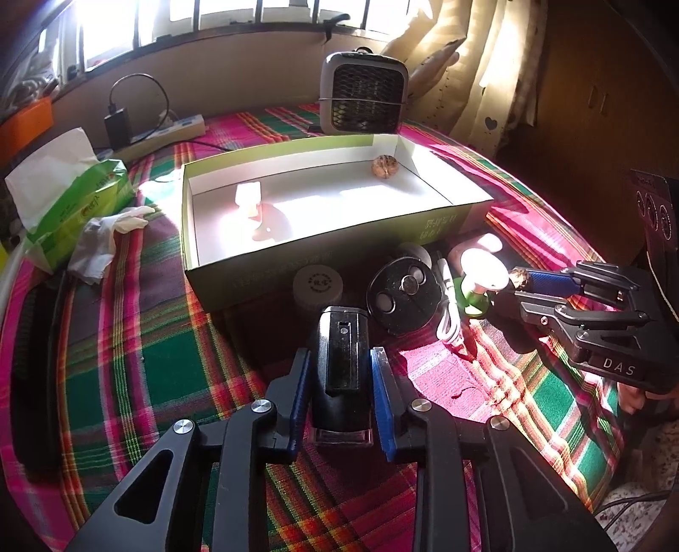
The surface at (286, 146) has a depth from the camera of 22.3 cm.
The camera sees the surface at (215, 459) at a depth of 6.3 cm.
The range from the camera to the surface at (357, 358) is 11.2 cm.
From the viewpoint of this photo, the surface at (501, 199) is 28.0 cm away.
